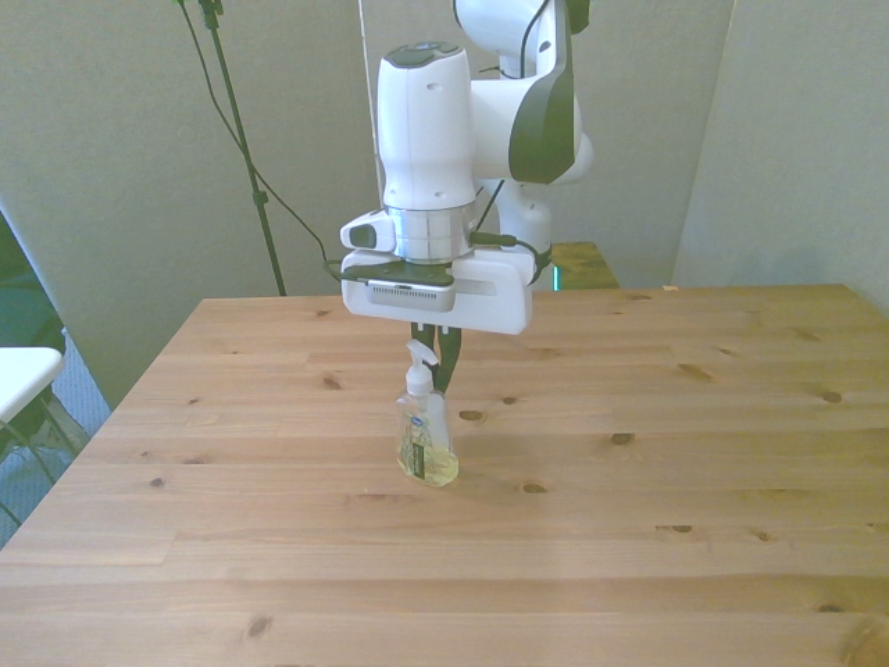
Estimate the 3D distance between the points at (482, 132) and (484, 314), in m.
0.17
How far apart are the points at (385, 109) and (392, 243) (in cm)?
11.6
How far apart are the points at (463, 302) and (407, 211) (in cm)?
10.5
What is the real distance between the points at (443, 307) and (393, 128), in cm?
17.5
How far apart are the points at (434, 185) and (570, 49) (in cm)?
22.9
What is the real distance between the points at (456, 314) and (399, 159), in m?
0.16
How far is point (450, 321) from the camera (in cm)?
55.1
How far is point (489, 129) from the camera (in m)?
0.51
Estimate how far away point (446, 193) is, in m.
0.48
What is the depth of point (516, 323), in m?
0.52
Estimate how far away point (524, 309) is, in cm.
51.9
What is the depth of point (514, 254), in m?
0.51
